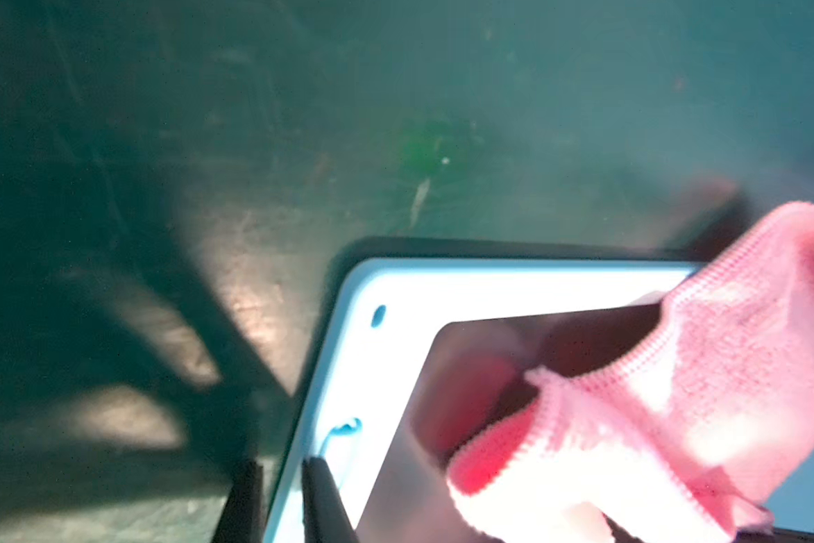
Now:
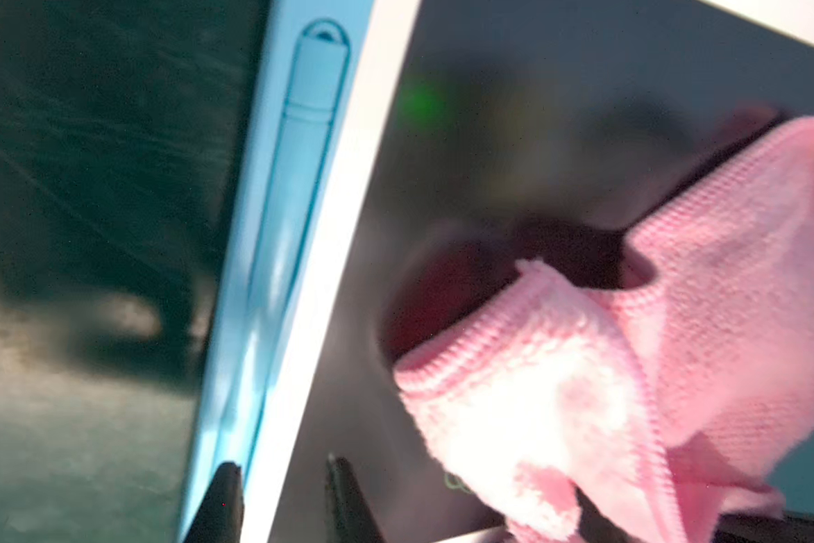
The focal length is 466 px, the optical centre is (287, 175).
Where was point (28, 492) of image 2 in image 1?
out of view
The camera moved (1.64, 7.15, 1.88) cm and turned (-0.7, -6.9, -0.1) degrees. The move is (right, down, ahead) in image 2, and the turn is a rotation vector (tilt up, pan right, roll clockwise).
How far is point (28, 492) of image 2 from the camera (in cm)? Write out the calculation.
Match in image 1: out of view, so can't triangulate
Depth by eye ≈ 10.3 cm
